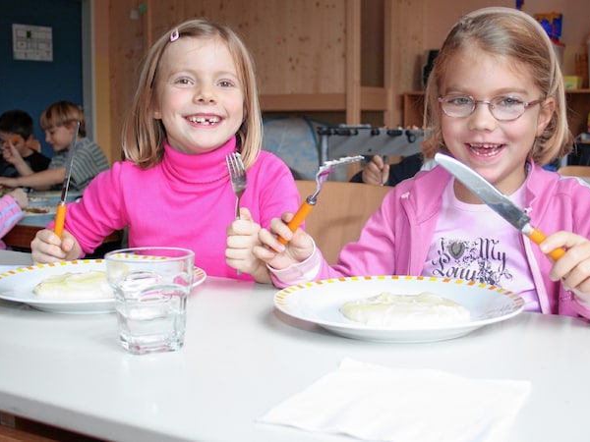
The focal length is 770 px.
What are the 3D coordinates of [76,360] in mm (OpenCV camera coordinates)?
(-231, 148, 819)

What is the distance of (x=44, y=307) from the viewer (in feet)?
3.37

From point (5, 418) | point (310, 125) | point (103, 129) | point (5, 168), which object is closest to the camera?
point (5, 418)

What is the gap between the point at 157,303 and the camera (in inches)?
34.1

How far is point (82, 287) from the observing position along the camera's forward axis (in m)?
1.05

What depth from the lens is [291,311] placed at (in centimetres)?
92

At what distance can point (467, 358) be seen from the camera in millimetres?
802

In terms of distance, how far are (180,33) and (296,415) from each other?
1134 mm

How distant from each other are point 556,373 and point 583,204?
0.54 meters

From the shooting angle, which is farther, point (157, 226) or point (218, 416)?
point (157, 226)

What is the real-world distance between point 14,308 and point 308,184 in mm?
777

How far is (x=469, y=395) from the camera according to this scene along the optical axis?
0.68 metres

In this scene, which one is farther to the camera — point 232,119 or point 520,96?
point 232,119

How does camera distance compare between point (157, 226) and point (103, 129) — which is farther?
point (103, 129)

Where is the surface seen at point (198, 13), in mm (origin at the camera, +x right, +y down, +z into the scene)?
(-824, -1769, 6575)

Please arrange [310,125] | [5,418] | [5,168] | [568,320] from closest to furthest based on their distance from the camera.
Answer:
1. [5,418]
2. [568,320]
3. [5,168]
4. [310,125]

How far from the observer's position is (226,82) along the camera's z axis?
1.60m

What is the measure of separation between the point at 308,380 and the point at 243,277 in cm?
85

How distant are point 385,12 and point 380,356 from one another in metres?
5.45

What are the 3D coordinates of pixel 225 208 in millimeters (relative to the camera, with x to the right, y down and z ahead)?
(-145, -26, 1615)

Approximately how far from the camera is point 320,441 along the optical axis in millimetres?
599

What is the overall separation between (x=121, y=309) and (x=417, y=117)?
5.57 m

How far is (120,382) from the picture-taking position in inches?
29.3
